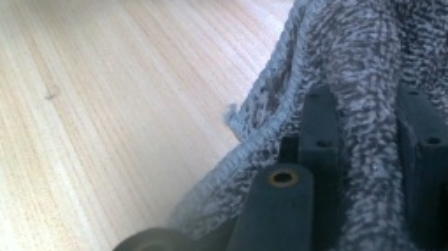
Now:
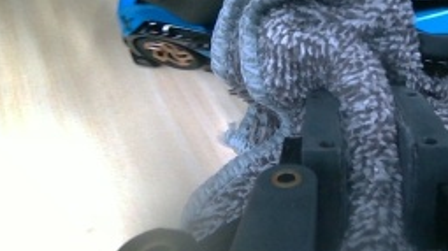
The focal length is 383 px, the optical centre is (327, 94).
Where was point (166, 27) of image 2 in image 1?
out of view
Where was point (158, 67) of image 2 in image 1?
out of view
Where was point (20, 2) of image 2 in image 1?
out of view
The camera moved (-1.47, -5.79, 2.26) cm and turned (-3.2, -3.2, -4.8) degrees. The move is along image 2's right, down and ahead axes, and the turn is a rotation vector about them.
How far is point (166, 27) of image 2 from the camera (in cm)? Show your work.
Match in image 1: out of view, so can't triangulate
Depth ≈ 12.3 cm
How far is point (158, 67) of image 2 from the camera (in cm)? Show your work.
Match in image 1: out of view, so can't triangulate
Depth ≈ 14.4 cm
